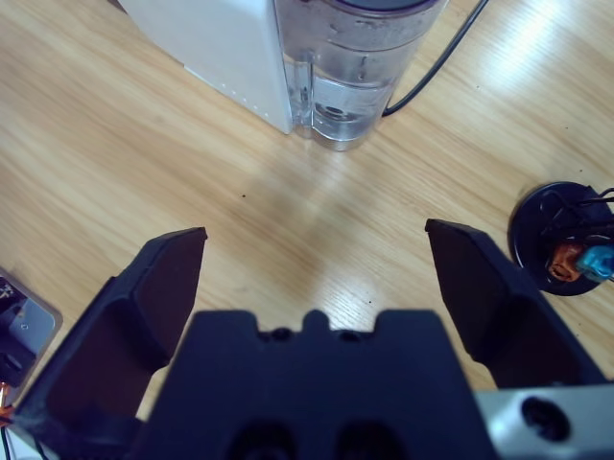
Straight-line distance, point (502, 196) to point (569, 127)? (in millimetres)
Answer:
About 102 millimetres
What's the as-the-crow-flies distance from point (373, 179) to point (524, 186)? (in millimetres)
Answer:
About 150 millimetres
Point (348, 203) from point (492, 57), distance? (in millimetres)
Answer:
About 211 millimetres
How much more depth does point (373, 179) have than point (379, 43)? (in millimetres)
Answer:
About 149 millimetres
